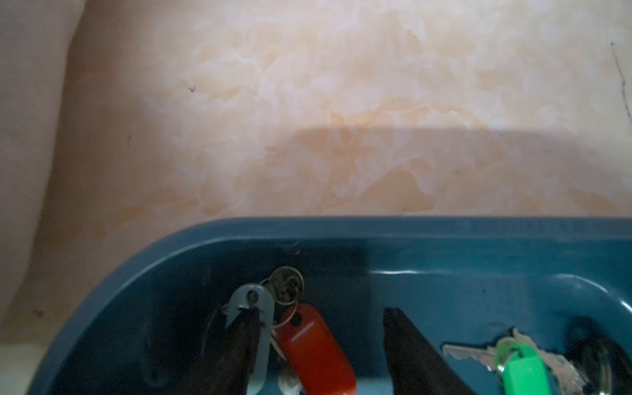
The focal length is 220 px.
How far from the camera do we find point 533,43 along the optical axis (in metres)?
0.15

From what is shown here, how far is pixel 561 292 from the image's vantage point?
4.53 inches

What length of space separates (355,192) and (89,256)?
0.15m

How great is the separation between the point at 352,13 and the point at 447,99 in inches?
3.48

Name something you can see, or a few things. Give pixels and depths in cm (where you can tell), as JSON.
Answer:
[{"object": "pale-tagged key", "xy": [255, 301], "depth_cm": 10.9}, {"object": "box", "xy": [409, 227]}, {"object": "red-tagged key", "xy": [314, 348], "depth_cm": 10.3}]

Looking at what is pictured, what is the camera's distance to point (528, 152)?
137 millimetres

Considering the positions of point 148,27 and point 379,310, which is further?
point 148,27

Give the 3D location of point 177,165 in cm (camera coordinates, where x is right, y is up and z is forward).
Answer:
(-8.5, 1.7, 13.3)

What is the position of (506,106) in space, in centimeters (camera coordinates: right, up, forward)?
(12.1, 5.4, 14.4)

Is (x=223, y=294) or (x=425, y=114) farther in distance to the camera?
(x=425, y=114)

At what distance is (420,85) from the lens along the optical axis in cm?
14.7

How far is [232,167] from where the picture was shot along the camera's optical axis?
0.437ft

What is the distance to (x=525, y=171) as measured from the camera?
13.4 centimetres

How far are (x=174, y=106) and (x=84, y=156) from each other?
0.194 ft

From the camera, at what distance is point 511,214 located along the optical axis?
0.13m

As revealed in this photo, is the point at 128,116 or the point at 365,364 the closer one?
the point at 365,364

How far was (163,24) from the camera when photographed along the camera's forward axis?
15.6cm

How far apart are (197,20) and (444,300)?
228 millimetres
